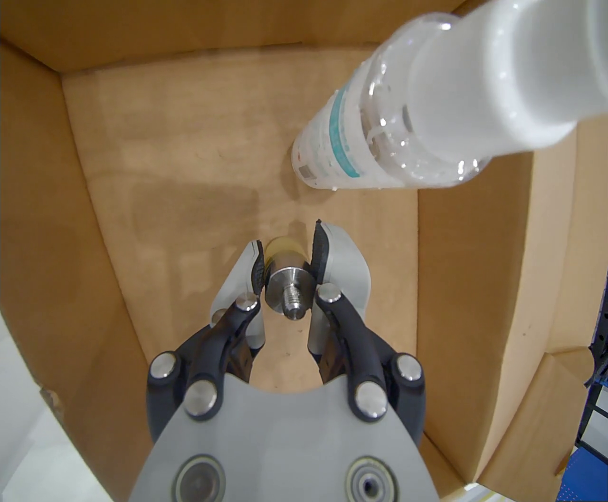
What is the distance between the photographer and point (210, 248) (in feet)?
0.454

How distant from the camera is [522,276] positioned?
10.4 centimetres

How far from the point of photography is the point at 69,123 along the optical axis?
11.1cm

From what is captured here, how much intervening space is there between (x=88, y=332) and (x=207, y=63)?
14.9cm

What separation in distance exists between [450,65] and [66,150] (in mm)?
161

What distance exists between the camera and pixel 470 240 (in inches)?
4.91

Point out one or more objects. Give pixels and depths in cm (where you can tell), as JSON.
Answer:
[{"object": "box floor", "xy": [190, 167], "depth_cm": 12.7}, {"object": "clear plastic bottle", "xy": [380, 138]}]

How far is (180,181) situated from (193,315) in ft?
0.273

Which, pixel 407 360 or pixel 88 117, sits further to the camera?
pixel 88 117

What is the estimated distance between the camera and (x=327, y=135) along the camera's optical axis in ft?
0.240

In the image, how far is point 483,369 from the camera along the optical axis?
129 mm

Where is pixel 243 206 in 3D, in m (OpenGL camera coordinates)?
(-0.031, 0.021, -0.137)

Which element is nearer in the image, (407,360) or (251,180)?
(407,360)

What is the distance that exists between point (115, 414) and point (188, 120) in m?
0.161

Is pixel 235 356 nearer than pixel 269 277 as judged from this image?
Yes

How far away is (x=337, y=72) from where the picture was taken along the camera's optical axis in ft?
0.424

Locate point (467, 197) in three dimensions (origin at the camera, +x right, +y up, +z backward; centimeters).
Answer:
(9.5, 2.4, -12.1)

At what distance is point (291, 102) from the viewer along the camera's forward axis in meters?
0.129
